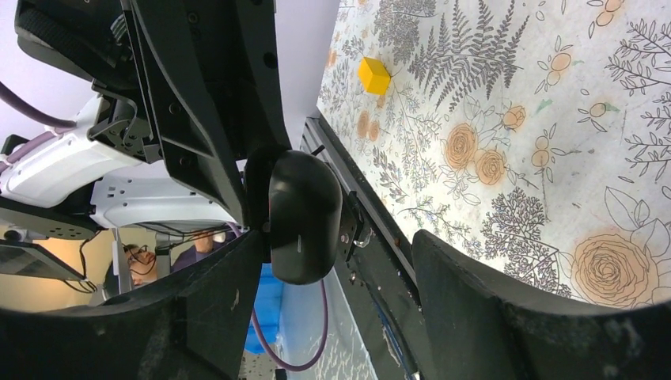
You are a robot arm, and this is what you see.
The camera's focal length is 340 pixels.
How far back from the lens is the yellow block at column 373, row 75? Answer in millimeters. 416 millimeters.
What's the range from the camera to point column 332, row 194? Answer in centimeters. Close to 13.6 centimeters.
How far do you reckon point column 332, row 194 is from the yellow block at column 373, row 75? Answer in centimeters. Roughly 31.8 centimeters.
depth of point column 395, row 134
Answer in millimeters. About 401 millimeters from the camera.
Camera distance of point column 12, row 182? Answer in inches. About 14.5 inches.
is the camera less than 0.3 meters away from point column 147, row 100 yes
